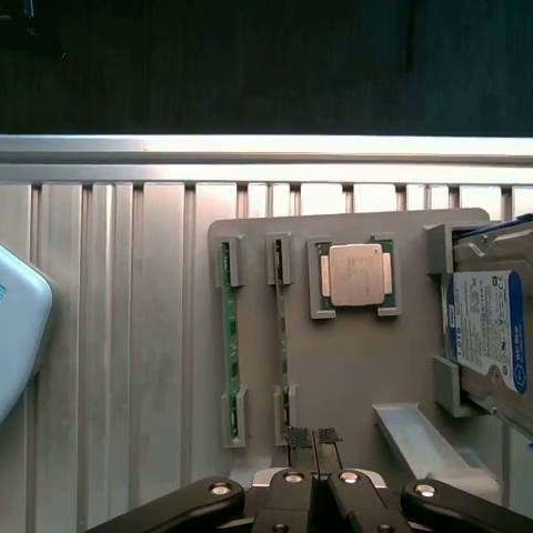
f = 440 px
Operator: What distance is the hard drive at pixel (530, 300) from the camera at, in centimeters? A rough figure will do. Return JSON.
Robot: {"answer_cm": 20}
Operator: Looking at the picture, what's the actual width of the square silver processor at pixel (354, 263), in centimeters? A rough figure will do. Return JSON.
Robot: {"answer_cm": 4}
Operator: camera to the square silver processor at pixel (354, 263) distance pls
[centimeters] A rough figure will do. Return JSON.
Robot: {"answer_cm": 31}
